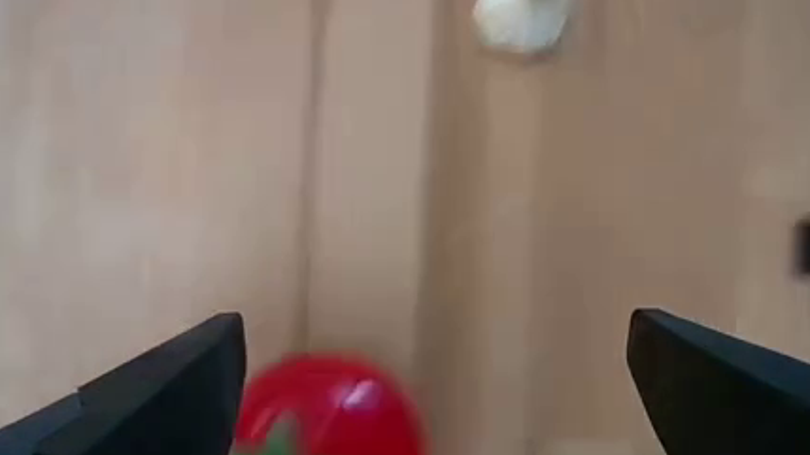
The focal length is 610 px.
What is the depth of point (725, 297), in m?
0.260
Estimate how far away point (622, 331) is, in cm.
25.3
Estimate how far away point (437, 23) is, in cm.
24.5
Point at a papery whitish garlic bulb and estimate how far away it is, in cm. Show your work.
Position in the image: (525, 0)
Opposite edges: (476, 5), (571, 5)
Apparent span = 571 - 476 = 95 px
True span ≈ 3.7 cm
Distance = focal length · true span / apparent span = 610 · 3.7 / 95 = 23.8 cm
